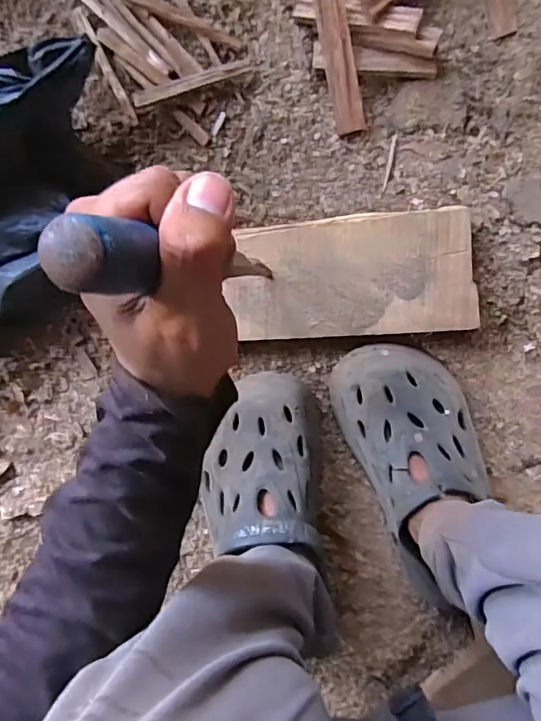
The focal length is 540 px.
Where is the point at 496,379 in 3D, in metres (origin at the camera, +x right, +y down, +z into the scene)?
(0.232, 0.020, 0.538)

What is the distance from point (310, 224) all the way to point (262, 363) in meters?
0.143

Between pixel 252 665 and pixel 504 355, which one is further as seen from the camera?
pixel 504 355

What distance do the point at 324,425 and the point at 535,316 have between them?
0.235 meters

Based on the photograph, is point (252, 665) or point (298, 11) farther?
point (298, 11)

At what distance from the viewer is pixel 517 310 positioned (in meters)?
0.522

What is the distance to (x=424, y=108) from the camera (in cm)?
50.6

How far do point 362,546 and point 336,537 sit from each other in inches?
1.32

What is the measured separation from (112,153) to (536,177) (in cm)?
40.7

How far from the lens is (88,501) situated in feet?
0.863

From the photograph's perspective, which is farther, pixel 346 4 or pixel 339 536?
pixel 339 536

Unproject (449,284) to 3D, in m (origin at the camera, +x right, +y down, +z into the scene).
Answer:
(0.167, -0.069, 0.493)

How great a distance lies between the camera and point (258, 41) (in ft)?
1.715

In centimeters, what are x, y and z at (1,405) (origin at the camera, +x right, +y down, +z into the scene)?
(-28.8, 5.0, 60.4)

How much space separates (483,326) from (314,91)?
0.909ft

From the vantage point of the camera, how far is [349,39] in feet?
1.611

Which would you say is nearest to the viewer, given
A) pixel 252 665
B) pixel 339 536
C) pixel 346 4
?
pixel 252 665

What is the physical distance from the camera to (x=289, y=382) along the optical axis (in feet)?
1.666

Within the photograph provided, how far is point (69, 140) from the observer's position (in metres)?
0.520

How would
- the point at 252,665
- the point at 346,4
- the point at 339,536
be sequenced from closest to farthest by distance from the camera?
the point at 252,665 → the point at 346,4 → the point at 339,536

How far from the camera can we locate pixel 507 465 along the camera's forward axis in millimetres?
551

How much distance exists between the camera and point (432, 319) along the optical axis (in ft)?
1.637

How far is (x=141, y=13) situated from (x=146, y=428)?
1.461 ft
